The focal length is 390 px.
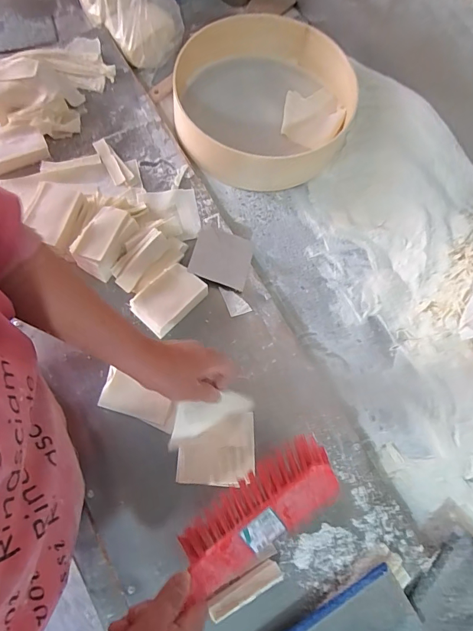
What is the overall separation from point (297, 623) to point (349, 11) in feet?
3.22

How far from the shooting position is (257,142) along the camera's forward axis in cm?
71.2

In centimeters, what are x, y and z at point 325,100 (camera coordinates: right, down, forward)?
(15.1, -38.4, 75.4)

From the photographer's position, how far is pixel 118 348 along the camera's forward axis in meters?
0.37

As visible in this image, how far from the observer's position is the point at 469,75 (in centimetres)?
64.3

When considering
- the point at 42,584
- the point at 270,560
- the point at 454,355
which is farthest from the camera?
the point at 454,355

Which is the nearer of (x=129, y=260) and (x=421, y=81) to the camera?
(x=129, y=260)

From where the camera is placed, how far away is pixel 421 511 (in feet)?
1.78

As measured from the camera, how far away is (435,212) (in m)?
0.67

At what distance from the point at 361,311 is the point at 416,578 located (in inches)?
14.18

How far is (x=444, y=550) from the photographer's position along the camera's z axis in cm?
50.3

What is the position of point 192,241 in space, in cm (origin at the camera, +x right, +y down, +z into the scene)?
(-7.3, -10.8, 59.8)

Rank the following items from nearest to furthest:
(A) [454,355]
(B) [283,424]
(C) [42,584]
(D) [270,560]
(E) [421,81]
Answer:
(C) [42,584], (D) [270,560], (B) [283,424], (A) [454,355], (E) [421,81]

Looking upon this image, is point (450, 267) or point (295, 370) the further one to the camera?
point (450, 267)

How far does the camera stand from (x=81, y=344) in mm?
365

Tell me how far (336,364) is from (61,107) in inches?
23.33

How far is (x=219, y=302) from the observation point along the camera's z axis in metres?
0.57

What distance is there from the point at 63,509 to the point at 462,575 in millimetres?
494

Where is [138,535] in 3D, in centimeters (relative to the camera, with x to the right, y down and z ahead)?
(-12.3, 27.0, 44.6)

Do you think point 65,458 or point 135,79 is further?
point 135,79

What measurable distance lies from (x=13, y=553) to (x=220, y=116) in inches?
28.33

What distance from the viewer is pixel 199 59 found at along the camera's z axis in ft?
2.36

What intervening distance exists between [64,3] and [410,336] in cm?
88.7
